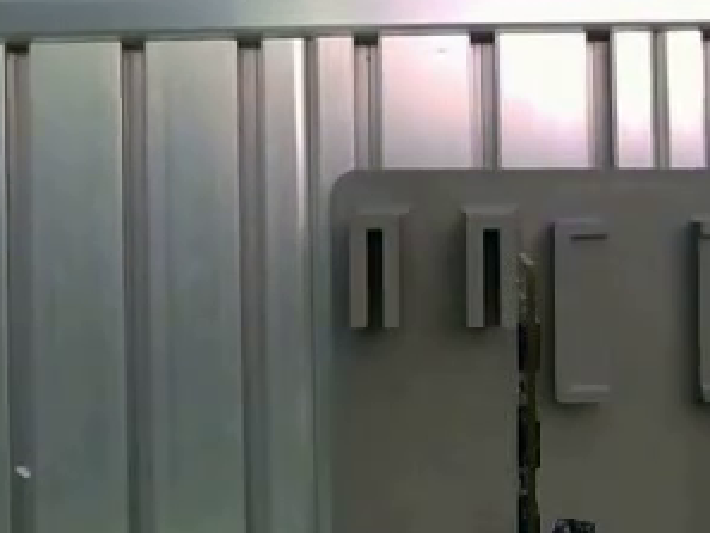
- Estimate the distance between the camera and the matte grey slotted tray located at column 658, row 498. In mm, please.
- 313 millimetres
- How much distance separates the camera from pixel column 39, row 386 in mm?
- 335 millimetres
- So how far away from us is pixel column 507, row 350 in this picture in mm?
- 314 millimetres
- Not the pixel distance, the real one: how far is the matte grey slotted tray located at column 658, row 498 from pixel column 39, row 386 in mm?
- 210 millimetres
- 200 millimetres: is pixel column 39, row 457 farther than that from the camera?
- Yes
- Find the distance between pixel column 168, row 149 and the camera. In mm, please.
- 327 millimetres
